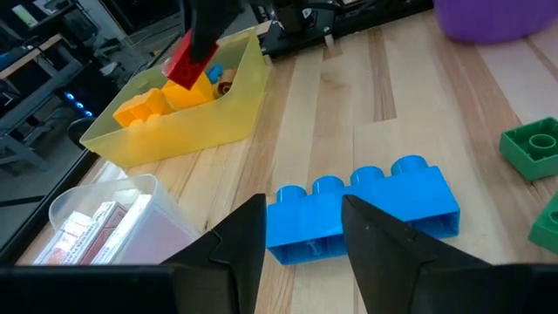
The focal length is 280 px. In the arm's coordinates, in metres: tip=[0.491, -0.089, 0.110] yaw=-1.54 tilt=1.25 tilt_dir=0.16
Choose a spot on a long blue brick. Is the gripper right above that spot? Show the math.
Long blue brick: pixel (392, 196)
Where the gripper would land: below the picture
Offset right in the picture ~ 0.040 m
Offset up in the picture ~ 0.058 m
Picture right, in the arm's axes = (cos(yaw), sin(yaw)) = (cos(-1.54), sin(-1.54)) = (0.031, -1.000)
Picture up, in the arm's axes = (-sin(yaw), cos(yaw)) = (1.000, 0.031)
Move = offset right * picture right + offset up * picture up = 0.040 * (0.031, -1.000) + 0.058 * (1.000, 0.031) = (0.059, -0.038) m
Target = tip + move = (0.491, -0.089) + (0.059, -0.038) = (0.550, -0.127) m
Distance to move = sqrt(0.059**2 + (-0.038)**2) = 0.070 m
Lined up (within 0.02 m)? 0.070 >= 0.02, so no
